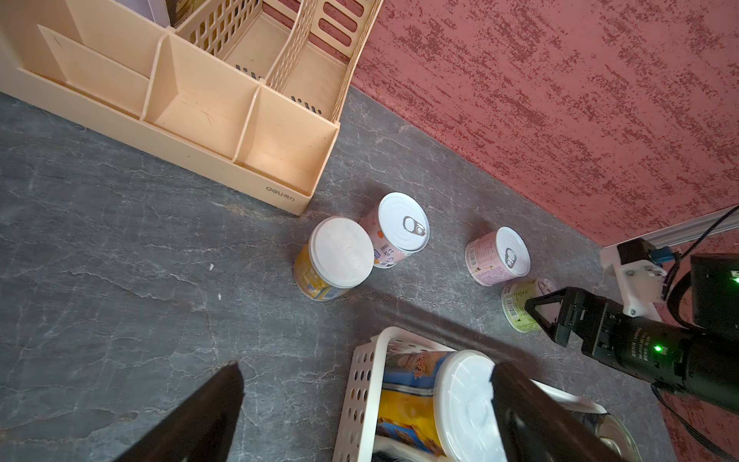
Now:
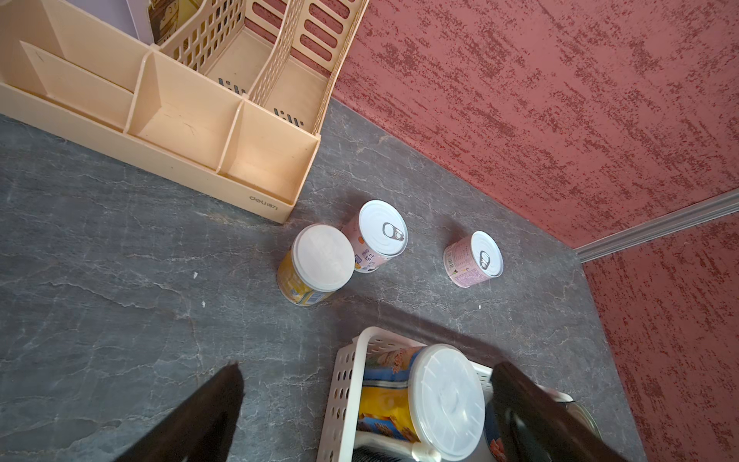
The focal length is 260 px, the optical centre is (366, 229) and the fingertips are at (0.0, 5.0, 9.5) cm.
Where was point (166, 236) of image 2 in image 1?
[183, 226]
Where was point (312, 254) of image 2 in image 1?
[330, 248]
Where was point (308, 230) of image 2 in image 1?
[326, 223]
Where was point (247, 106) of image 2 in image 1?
[264, 92]
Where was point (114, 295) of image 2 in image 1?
[132, 285]
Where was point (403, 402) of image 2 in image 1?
[427, 412]
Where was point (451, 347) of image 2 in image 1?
[479, 353]
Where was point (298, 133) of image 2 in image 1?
[316, 121]
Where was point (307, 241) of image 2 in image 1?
[325, 234]
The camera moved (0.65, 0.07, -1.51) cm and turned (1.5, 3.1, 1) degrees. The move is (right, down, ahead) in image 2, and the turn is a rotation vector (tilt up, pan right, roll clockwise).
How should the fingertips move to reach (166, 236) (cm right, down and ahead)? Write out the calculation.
Match in image 1: (183, 226)
Lens distortion: small
Without the rotation = (183, 226) rotated by (-1.5, -3.1, -1) degrees = (161, 236)
Parallax in x = 161 − 166 = -5 px, too small to triangulate
Estimated depth ≈ 26.3 cm
Right of the camera = (x − centre x) × depth ÷ focal length = (166 − 366) × 26.3 ÷ 260 = -20.2 cm
Down from the camera = (y − centre y) × depth ÷ focal length = (236 − 229) × 26.3 ÷ 260 = 0.7 cm
Offset = (right, down, depth) − fingertips = (-20.2, 0.7, 26.3) − (0.0, 5.0, 9.5) = (-20.2, -4.3, 16.8) cm
Between the fingers? no
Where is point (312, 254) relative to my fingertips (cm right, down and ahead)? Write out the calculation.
Match in image 1: (330, 248)
Lens distortion: small
Without the rotation = (330, 248) rotated by (-1.5, -3.1, -1) degrees = (316, 256)
Parallax in x = 316 − 312 = 4 px, too small to triangulate
Estimated depth ≈ 25.3 cm
Right of the camera = (x − centre x) × depth ÷ focal length = (312 − 366) × 25.3 ÷ 260 = -5.3 cm
Down from the camera = (y − centre y) × depth ÷ focal length = (254 − 229) × 25.3 ÷ 260 = 2.4 cm
Offset = (right, down, depth) − fingertips = (-5.3, 2.4, 25.3) − (0.0, 5.0, 9.5) = (-5.3, -2.6, 15.8) cm
Between the fingers? no
